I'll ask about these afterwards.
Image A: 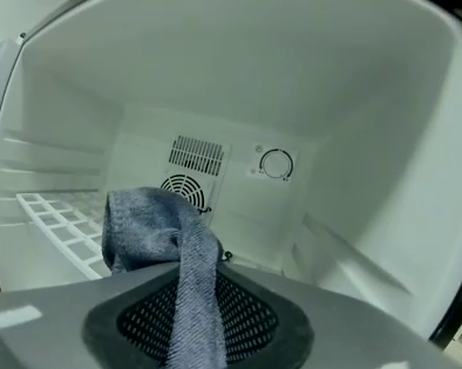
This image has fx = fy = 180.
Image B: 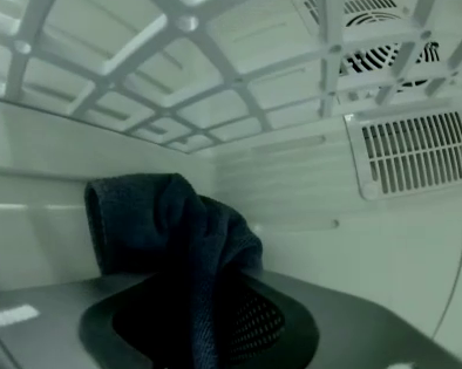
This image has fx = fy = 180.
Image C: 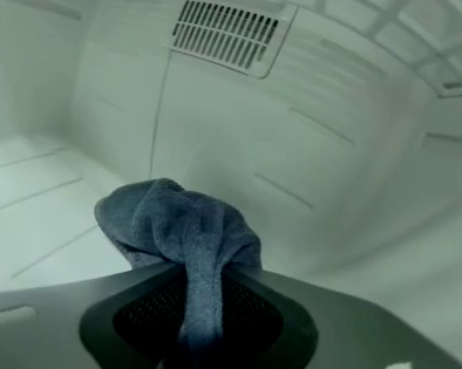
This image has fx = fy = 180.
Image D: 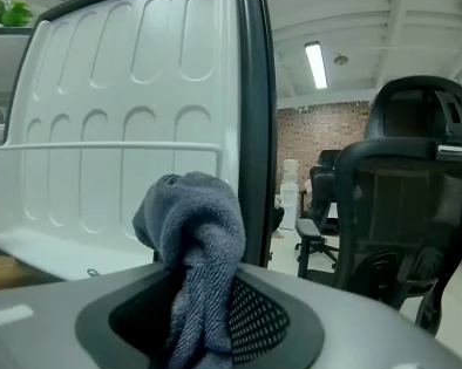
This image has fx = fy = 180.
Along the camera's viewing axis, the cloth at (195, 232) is 8.1 cm out.
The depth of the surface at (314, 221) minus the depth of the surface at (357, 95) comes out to -95.8 cm.
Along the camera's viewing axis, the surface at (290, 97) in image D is 349.6 cm out.
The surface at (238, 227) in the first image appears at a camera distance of 25.7 cm.
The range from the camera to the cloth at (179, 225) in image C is 10.2 cm.
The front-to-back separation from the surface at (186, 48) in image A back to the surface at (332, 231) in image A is 2.5 cm.
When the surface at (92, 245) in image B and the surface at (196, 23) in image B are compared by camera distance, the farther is the surface at (92, 245) in image B.
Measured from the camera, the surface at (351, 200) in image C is 13.8 cm away.
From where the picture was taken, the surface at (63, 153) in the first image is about 20.0 cm away.
